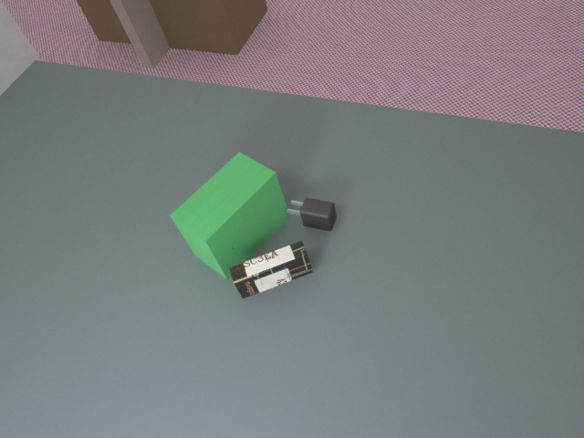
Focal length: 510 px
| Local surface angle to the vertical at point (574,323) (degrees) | 90° |
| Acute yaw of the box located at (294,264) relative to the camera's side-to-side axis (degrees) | 18° |
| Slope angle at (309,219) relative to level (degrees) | 89° |
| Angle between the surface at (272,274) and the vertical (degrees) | 0° |
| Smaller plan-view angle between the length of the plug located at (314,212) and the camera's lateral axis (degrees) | 20° |
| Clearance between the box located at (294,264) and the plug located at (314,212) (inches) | 1.6 inches |
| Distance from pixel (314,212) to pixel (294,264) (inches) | 2.7 inches |
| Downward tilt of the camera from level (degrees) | 53° |
